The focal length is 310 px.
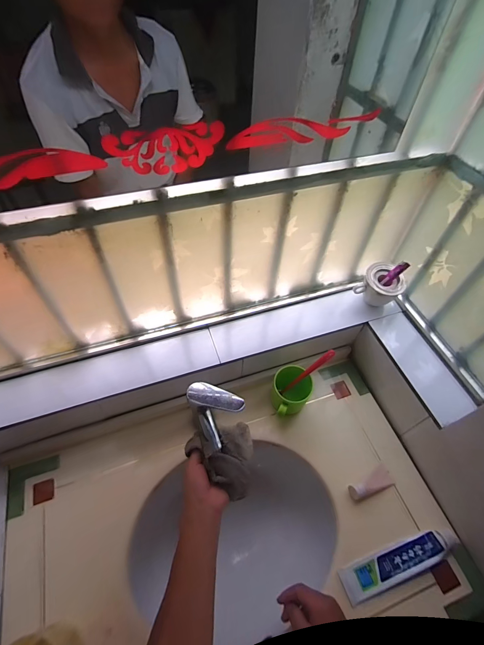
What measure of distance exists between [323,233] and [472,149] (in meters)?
0.261

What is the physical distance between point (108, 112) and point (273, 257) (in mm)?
591

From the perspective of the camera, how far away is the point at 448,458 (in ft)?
1.879

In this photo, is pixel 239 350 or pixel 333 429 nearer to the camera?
pixel 333 429

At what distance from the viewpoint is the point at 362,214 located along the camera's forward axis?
1.947ft

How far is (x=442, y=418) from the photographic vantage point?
0.684 meters

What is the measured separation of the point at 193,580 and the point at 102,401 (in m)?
0.346

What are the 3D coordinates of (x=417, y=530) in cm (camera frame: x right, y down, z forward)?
(32.9, 39.0, 58.5)

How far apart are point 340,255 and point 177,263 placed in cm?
34.4

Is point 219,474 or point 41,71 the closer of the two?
point 219,474

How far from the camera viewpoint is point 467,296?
0.583 m

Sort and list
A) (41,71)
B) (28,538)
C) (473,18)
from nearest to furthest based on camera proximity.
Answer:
1. (473,18)
2. (28,538)
3. (41,71)

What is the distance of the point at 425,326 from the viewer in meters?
0.683

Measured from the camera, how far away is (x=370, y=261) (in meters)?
0.719

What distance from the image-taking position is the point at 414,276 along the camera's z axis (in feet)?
2.249

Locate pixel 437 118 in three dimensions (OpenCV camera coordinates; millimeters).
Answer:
(306, -319, 488)

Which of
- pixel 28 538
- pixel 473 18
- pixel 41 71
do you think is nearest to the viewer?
pixel 473 18

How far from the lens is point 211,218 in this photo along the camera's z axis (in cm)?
49.6

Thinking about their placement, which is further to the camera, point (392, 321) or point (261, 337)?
point (261, 337)

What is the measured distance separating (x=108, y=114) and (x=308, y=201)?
2.025 ft

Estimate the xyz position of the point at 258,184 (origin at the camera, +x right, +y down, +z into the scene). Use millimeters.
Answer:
(25, -210, 475)

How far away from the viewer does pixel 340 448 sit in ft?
2.201

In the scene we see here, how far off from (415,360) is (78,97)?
1011 mm
